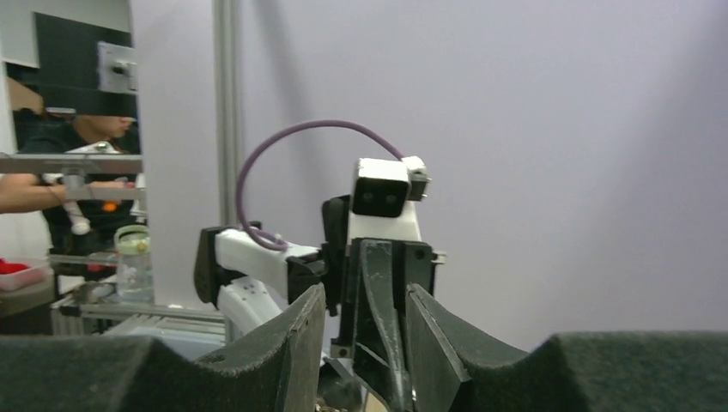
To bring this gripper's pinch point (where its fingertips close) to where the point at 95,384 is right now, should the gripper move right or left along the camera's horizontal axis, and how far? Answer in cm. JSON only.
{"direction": "left", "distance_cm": 2.2}

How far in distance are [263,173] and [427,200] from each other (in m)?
0.328

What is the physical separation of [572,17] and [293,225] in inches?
24.73

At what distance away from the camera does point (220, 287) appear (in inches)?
21.94

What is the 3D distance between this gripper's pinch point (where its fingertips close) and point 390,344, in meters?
0.106

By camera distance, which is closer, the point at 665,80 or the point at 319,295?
the point at 319,295

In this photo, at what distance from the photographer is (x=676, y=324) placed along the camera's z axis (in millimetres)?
681

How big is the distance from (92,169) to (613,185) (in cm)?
125.6

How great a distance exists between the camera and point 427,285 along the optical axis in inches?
10.79

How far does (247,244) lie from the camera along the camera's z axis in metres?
0.506

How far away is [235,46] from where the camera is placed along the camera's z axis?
0.700 m

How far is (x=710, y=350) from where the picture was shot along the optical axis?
0.110 feet

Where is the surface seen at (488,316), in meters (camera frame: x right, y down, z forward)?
(0.231, 0.208, 0.735)

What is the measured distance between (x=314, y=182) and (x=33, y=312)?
7.336ft

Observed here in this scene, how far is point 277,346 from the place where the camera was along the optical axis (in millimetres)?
75

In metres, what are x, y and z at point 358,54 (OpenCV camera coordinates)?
(-0.023, -0.288, 0.683)

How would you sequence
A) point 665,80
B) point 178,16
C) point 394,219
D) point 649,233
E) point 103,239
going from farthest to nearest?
point 103,239 > point 178,16 > point 649,233 > point 665,80 > point 394,219

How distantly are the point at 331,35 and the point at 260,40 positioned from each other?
0.138 meters

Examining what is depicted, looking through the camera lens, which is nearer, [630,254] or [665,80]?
[665,80]

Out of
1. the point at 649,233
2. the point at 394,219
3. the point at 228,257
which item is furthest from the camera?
the point at 649,233

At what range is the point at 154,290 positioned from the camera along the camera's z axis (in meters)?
0.985

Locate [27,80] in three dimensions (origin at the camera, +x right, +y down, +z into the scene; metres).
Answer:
(-2.217, -0.843, 2.377)

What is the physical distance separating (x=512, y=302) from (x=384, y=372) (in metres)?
0.557

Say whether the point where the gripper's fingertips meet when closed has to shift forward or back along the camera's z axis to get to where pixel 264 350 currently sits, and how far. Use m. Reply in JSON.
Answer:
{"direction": "back", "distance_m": 0.076}

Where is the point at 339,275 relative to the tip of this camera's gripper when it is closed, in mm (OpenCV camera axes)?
(-31, 42, 247)

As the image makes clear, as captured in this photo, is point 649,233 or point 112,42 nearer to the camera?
point 649,233

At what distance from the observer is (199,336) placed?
0.826m
